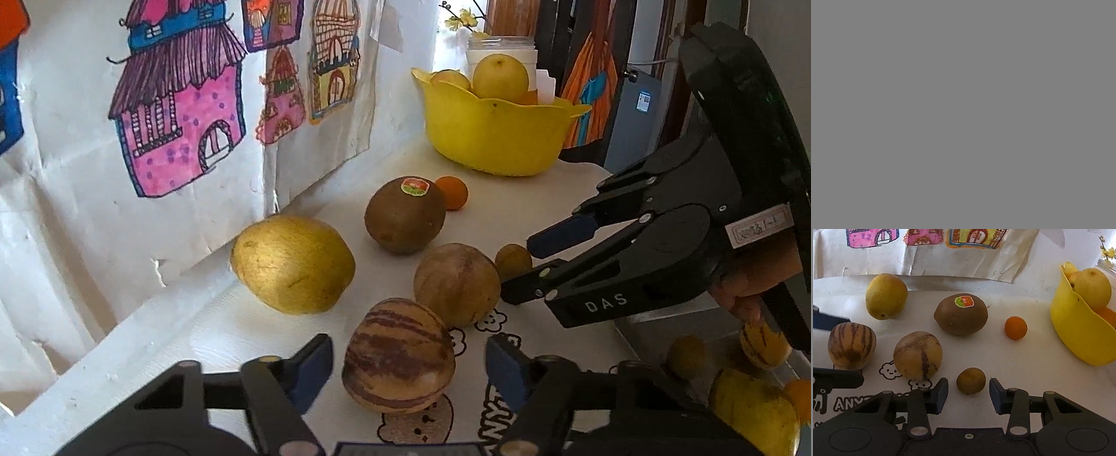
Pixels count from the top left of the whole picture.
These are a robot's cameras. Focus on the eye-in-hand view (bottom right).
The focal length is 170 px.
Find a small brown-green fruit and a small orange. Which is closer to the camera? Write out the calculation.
Small brown-green fruit: pixel (971, 380), depth ≈ 15.8 cm
Small orange: pixel (1015, 327), depth ≈ 22.6 cm
Comparison: 15.8 < 22.6
Closer: small brown-green fruit
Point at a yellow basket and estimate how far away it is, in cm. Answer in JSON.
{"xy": [1082, 332], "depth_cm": 20.3}
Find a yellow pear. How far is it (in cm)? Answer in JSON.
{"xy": [887, 296], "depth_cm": 16.7}
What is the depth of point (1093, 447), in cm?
3.8
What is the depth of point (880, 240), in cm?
16.3
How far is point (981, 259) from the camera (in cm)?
23.0
